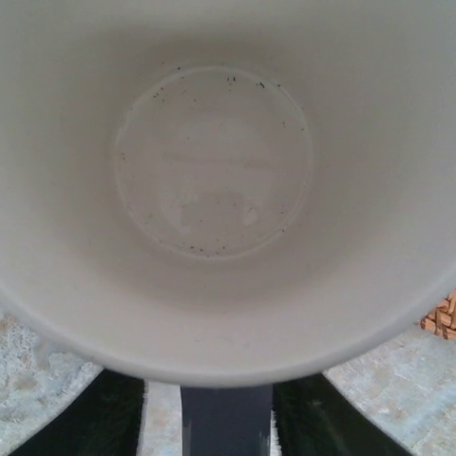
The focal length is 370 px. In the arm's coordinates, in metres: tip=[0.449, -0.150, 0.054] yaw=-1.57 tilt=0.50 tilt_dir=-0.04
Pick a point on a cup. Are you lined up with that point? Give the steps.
Cup: pixel (218, 194)
Where the gripper would land: (208, 358)
Gap right in the picture ~ 0.004 m
Gap up in the picture ~ 0.046 m
Picture right, in the arm's axes = (cos(yaw), sin(yaw)) = (cos(-1.57), sin(-1.57)) = (0.001, -1.000)
Picture up, in the arm's axes = (-sin(yaw), cos(yaw)) = (1.000, 0.001)
Move = gap right * picture right + gap up * picture up = 0.004 * (0.001, -1.000) + 0.046 * (1.000, 0.001) = (0.046, -0.004) m
New position = tip + move = (0.449, -0.150) + (0.046, -0.004) = (0.495, -0.154) m
Distance to move = sqrt(0.046**2 + (-0.004)**2) = 0.046 m
Lined up (within 0.02 m)? 0.046 >= 0.02, so no
